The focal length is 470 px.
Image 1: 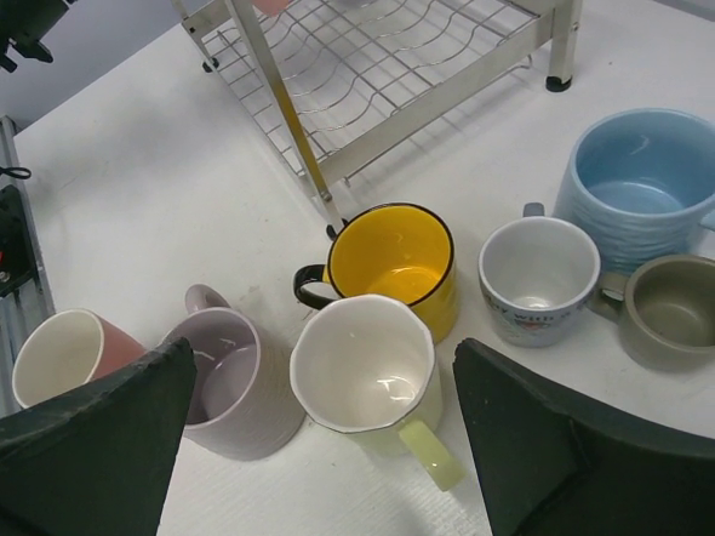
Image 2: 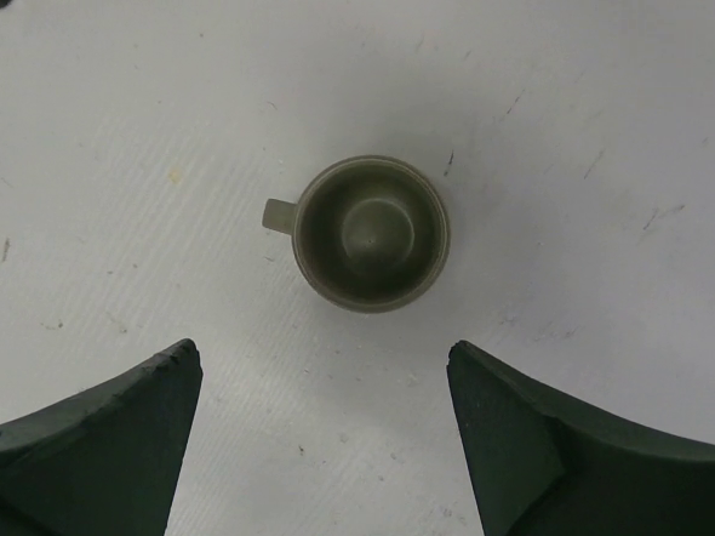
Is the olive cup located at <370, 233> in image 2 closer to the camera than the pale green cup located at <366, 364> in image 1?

Yes.

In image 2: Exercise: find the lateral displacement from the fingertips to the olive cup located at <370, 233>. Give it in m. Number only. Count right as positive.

0.022

